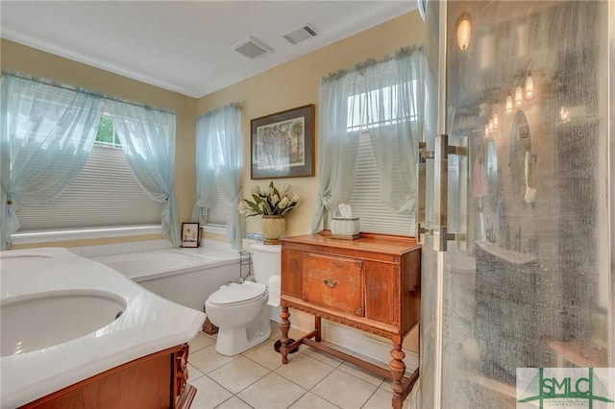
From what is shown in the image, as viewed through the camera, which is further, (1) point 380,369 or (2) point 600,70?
(1) point 380,369

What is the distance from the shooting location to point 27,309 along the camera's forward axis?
1.01 m

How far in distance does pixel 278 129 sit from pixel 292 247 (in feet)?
4.16

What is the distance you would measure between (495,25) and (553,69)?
207 mm

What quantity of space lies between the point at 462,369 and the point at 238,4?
2.37 metres

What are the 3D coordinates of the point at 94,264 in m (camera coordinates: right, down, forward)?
(-1.11, 0.31, 1.42)

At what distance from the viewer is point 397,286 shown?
1.44m

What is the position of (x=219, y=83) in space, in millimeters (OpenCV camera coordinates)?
(-1016, -1405, 3154)

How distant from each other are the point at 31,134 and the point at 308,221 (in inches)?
99.1

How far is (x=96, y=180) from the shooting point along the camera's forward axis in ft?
9.21

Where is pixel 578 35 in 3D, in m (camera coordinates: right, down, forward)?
(0.65, -0.41, 0.65)

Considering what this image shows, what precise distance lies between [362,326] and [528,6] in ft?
4.92

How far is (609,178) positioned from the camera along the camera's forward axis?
58 centimetres

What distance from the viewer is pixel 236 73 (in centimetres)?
290

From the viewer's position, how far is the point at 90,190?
9.12 ft

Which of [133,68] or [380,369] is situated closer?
[380,369]

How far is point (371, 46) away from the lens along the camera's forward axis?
207cm

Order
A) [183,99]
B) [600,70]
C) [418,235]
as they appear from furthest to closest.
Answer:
[183,99] → [418,235] → [600,70]

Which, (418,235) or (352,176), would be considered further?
(352,176)

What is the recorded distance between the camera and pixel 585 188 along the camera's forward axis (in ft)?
2.06

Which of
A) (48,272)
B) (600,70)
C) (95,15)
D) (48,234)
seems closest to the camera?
(600,70)

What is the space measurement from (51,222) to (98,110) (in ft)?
3.78

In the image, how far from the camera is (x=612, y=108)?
1.90 ft
